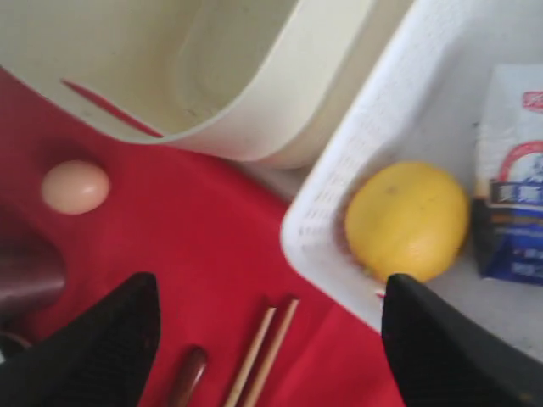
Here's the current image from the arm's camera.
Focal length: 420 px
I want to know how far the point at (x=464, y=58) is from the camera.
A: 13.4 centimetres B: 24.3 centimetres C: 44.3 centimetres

B

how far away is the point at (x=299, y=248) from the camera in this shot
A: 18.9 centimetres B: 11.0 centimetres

A

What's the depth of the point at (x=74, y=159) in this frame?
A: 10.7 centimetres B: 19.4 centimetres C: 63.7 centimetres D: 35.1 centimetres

D

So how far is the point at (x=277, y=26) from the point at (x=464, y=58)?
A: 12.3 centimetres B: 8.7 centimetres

A

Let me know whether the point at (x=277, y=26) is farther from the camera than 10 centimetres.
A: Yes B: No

A

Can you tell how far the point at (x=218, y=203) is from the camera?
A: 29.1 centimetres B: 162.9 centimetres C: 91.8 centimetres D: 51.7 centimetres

A

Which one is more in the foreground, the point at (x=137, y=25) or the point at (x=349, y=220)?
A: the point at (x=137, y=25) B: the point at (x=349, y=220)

B

